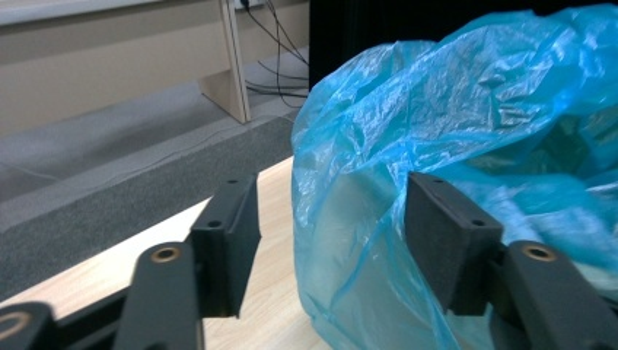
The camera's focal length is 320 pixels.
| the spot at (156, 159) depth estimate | 1555 mm. |
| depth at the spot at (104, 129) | 1778 mm. |
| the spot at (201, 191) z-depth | 1374 mm. |
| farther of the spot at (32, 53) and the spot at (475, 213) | The spot at (32, 53). |
